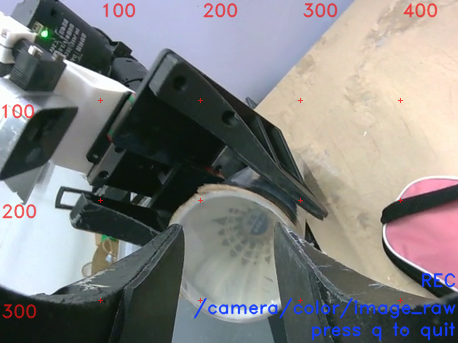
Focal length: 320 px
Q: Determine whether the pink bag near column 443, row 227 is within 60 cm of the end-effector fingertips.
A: yes
